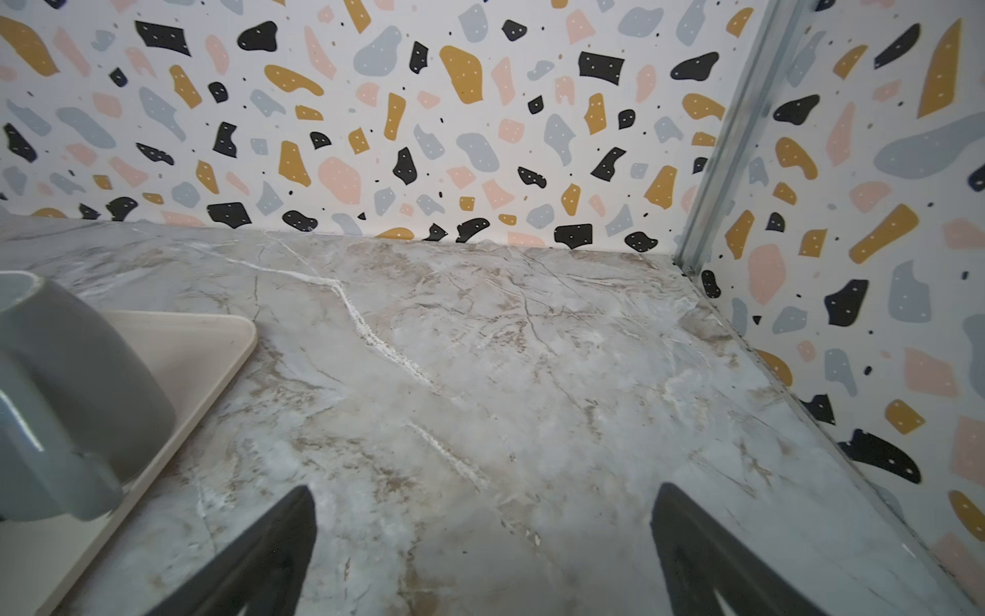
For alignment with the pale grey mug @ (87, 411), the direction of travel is left.
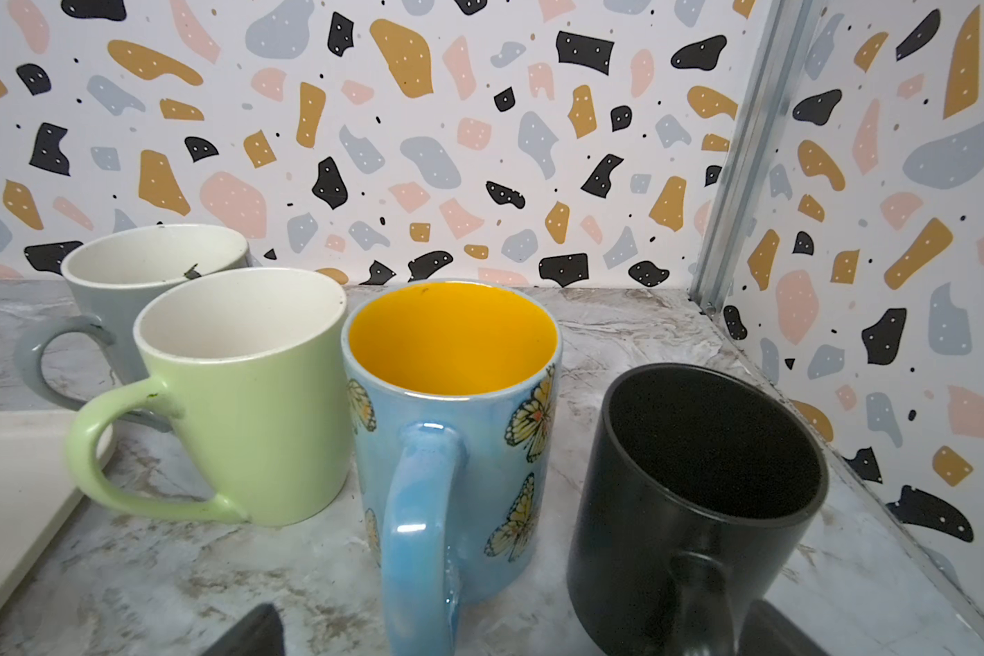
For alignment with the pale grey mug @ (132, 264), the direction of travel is left.
